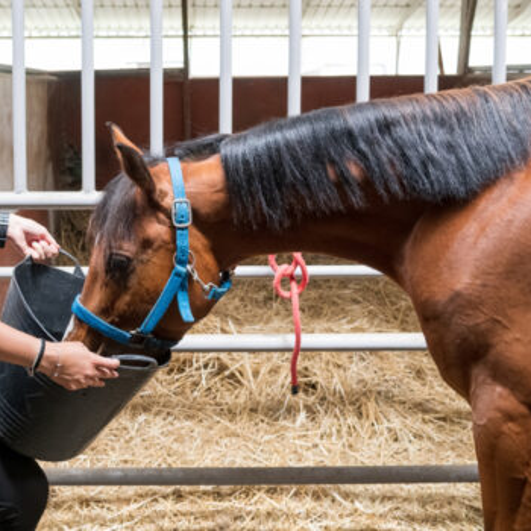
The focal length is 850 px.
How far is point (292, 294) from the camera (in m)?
1.871
